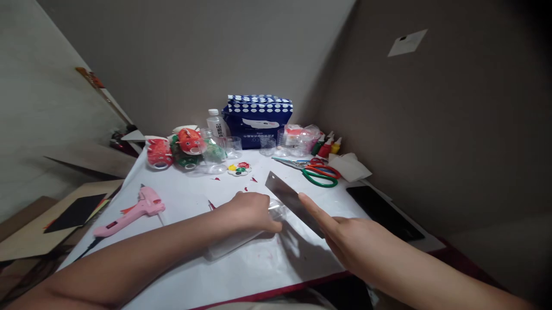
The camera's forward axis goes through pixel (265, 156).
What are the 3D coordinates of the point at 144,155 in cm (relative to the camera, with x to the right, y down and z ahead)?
(-46.9, -0.3, 52.3)

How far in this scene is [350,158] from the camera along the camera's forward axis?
429 millimetres

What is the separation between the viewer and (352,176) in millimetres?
414

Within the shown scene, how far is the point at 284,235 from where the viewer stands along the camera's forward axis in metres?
0.273

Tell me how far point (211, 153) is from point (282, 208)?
321mm

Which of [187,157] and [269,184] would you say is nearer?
[269,184]

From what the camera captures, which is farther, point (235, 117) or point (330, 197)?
point (235, 117)

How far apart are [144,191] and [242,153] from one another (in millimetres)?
322

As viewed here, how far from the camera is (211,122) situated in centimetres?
51.2

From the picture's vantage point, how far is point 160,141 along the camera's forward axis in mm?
505

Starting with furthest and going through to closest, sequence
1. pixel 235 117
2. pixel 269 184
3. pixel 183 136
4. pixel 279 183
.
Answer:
pixel 235 117 → pixel 183 136 → pixel 269 184 → pixel 279 183

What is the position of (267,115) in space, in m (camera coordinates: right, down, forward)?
(0.008, -0.178, 0.443)

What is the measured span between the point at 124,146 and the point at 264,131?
2.340 meters

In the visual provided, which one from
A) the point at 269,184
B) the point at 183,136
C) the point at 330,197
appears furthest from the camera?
the point at 183,136

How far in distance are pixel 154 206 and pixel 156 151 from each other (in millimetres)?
244

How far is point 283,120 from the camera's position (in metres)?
0.468

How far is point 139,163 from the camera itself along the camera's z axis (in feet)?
1.640

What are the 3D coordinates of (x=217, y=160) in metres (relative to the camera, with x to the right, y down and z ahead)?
(-0.163, 0.021, 0.465)

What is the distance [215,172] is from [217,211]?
0.240m

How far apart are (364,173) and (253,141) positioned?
1.322ft

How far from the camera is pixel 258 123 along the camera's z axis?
0.500 m

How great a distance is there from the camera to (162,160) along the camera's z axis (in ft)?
1.374

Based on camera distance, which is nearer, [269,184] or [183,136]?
[269,184]
